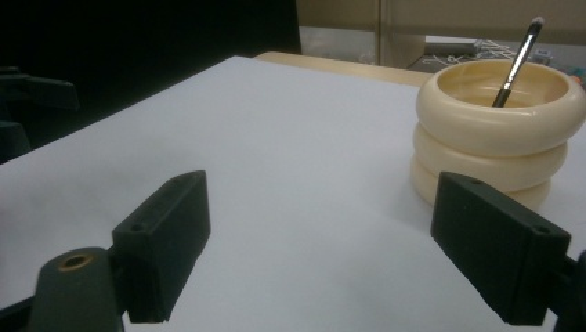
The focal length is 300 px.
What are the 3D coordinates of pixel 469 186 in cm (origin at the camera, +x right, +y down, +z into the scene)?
(5.0, 0.5, 8.5)

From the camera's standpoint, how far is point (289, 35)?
54.37 inches

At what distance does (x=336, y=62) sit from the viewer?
23.74 inches

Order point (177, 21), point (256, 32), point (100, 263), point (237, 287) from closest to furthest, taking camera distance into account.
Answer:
point (100, 263)
point (237, 287)
point (177, 21)
point (256, 32)

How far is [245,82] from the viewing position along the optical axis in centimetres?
53.8

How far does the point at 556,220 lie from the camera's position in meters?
0.228

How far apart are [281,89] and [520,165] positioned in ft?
1.194

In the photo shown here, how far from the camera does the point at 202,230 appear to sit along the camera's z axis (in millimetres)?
91

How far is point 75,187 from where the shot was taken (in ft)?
1.189

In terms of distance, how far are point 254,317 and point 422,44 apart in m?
2.382

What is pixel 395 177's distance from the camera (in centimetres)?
29.1

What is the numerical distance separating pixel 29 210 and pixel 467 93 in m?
0.475

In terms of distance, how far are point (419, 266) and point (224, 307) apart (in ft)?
0.474

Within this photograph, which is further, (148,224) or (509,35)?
(509,35)

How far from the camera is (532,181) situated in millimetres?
202

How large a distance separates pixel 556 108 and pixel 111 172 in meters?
0.437

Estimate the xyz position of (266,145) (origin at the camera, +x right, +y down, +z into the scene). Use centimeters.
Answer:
(-3.2, -2.6, 37.2)

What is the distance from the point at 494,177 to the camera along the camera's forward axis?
7.88 inches

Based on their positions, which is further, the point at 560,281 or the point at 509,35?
the point at 509,35

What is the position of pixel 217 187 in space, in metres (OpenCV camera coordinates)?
(-0.080, 0.022, 0.324)

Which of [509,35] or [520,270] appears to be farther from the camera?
[509,35]

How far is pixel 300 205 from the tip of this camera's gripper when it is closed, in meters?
0.173

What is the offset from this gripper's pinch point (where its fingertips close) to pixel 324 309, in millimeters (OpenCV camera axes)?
(13, 89, 92)

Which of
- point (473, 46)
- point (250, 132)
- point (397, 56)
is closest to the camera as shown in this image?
point (250, 132)

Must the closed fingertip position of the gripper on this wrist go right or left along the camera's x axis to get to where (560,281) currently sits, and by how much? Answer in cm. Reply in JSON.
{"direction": "right", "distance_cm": 4.7}

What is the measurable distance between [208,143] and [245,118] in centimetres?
7.0

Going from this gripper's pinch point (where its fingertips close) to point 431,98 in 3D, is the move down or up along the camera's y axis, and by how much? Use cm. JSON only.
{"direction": "up", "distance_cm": 5.7}
